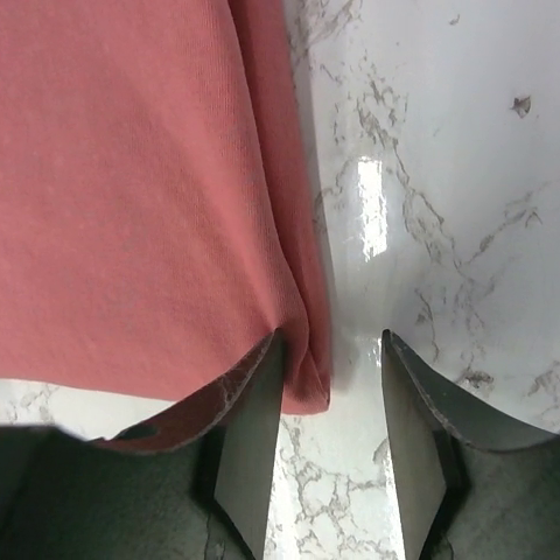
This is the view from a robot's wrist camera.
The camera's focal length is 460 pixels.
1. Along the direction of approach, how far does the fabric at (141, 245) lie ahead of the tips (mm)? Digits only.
37
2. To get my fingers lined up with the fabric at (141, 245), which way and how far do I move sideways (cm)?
6.9 left
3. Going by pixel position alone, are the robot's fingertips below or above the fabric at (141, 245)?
below
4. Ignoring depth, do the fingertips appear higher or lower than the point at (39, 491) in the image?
higher
